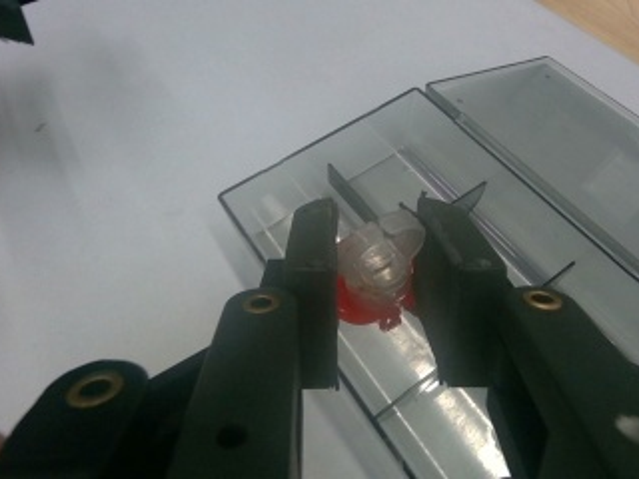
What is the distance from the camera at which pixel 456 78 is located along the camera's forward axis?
296 millimetres

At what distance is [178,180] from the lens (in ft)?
0.896

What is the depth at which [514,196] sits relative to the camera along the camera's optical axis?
0.246m

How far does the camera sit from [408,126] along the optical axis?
0.278 meters

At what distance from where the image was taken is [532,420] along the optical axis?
0.200 ft

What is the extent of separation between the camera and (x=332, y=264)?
0.259ft

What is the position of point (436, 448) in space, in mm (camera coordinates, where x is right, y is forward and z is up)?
(51, 186, -91)

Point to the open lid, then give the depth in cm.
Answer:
(600, 180), 24.5 cm

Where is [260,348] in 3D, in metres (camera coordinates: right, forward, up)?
(-0.008, 0.063, -0.016)

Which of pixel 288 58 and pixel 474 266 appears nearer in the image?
pixel 474 266

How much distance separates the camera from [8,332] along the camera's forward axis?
0.765ft

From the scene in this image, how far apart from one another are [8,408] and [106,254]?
3.36 inches

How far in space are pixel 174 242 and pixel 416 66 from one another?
0.203m

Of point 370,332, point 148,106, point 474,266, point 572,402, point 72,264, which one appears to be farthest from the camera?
point 148,106

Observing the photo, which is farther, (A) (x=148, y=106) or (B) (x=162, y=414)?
(A) (x=148, y=106)

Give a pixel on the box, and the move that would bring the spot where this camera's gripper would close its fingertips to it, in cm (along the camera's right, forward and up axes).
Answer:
(256, 204), offset (-5.2, 14.4, 2.7)

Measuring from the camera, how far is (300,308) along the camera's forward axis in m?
0.079

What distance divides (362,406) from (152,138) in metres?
0.215

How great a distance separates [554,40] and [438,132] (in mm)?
128
